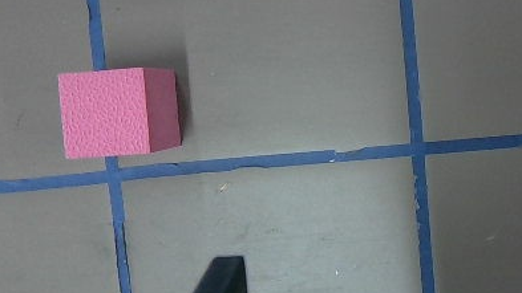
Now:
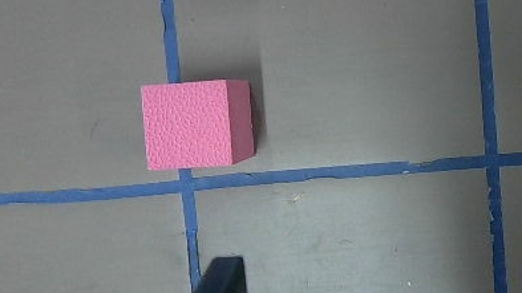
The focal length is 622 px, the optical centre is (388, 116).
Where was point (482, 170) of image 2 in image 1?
[408, 158]
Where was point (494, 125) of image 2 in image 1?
[419, 113]
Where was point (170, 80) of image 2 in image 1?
[94, 68]
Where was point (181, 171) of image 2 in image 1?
[107, 161]
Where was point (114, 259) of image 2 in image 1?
[41, 250]
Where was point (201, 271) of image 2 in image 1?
[130, 261]
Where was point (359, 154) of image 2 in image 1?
[285, 143]
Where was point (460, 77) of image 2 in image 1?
[384, 66]
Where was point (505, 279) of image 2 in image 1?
[431, 266]
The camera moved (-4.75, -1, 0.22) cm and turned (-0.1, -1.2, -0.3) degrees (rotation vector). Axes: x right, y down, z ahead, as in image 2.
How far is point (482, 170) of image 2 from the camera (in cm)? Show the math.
Match in image 1: (408, 158)
Lens distortion: small
Corrected for the turn = (408, 158) rotated by (0.1, 1.2, 0.3) degrees = (421, 157)
Parallax in x = 421 - 482 = -61 px
Pixels from centre = 421 - 388 = 33 px
Depth = (focal length * move right - pixels from centre * move ahead) / parallax = (622 * (-4.75) - 33 * 0.22) / (-61) = (-2954.5 - 7.26) / (-61) = -2961.76 / (-61) = 48.6 cm
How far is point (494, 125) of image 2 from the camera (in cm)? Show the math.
Match in image 1: (419, 113)
Lens distortion: small
Corrected for the turn = (419, 113) rotated by (0.1, 1.2, 0.3) degrees = (432, 112)
Parallax in x = 432 - 494 = -62 px
Pixels from centre = 432 - 388 = 44 px
Depth = (focal length * move right - pixels from centre * move ahead) / parallax = (622 * (-4.75) - 44 * 0.22) / (-62) = (-2954.5 - 9.68) / (-62) = -2964.18 / (-62) = 47.8 cm
